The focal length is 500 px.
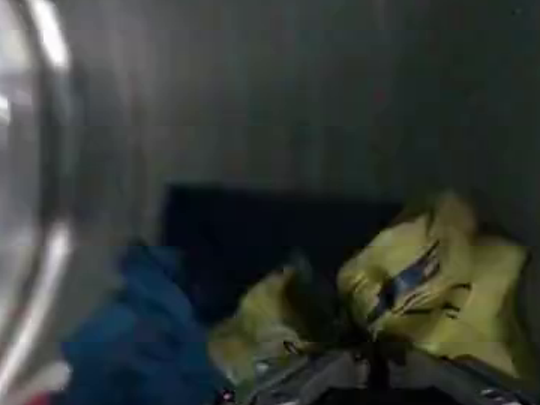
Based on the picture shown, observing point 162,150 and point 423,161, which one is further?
point 162,150

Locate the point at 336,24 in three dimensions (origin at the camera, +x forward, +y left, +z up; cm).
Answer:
(17.4, -2.4, 6.4)

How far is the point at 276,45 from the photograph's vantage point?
0.19 metres

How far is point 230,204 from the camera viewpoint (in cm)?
21.1

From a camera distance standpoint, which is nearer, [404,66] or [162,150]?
[404,66]

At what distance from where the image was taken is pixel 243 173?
0.21 metres

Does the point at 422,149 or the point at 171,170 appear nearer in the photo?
the point at 422,149

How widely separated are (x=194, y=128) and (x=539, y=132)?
0.14 m

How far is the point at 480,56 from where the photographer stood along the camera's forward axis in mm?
144

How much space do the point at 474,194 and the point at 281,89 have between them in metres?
0.08

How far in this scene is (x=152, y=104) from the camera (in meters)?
0.23

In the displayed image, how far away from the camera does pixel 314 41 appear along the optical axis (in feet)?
0.59

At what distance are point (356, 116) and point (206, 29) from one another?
7.5cm

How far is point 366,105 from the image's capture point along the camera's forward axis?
6.94 inches

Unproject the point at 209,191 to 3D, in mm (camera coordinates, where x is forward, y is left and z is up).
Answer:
(217, 25, 5)

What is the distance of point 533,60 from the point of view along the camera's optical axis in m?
0.13

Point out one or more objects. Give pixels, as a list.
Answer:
- dark blue garment [128, 344]
- yellow-green garment [440, 278]

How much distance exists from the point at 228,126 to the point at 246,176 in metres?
0.02
